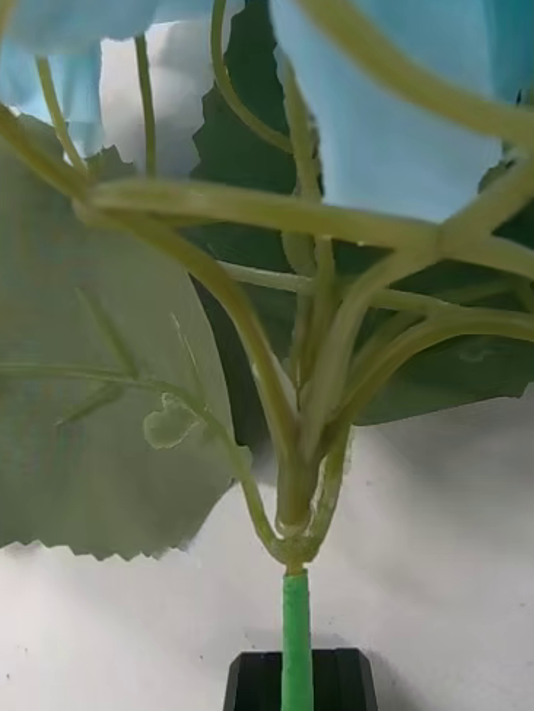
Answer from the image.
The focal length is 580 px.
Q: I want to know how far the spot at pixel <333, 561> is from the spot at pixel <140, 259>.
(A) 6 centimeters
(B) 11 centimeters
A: (A) 6 centimeters
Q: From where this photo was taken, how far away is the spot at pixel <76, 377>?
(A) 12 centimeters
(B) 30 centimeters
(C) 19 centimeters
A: (A) 12 centimeters
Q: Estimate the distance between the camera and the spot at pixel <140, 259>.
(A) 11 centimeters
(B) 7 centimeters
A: (A) 11 centimeters
